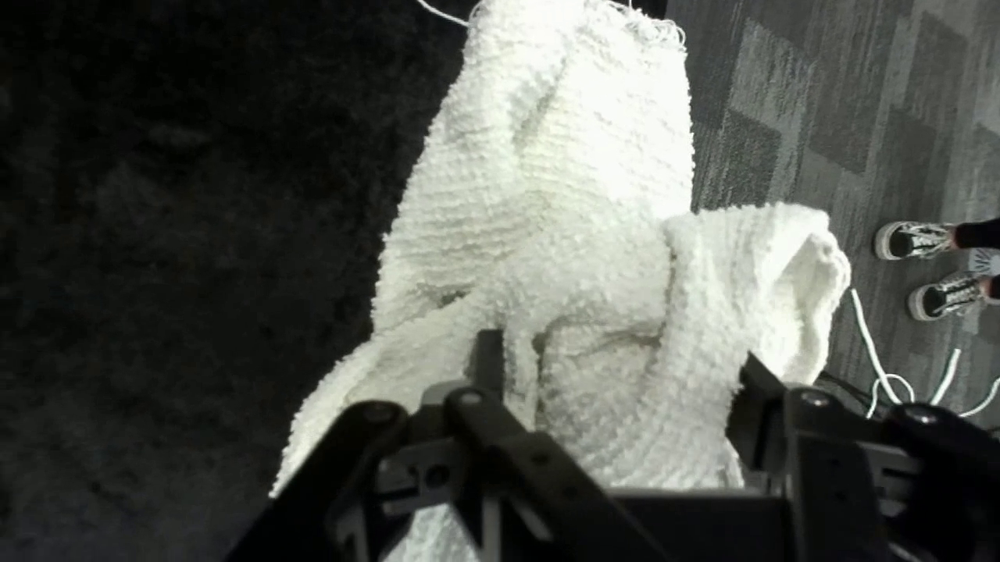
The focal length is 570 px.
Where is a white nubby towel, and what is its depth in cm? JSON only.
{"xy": [601, 156], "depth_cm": 20.7}
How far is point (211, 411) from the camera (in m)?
0.176
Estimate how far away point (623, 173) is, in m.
0.213
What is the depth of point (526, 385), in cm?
15.1
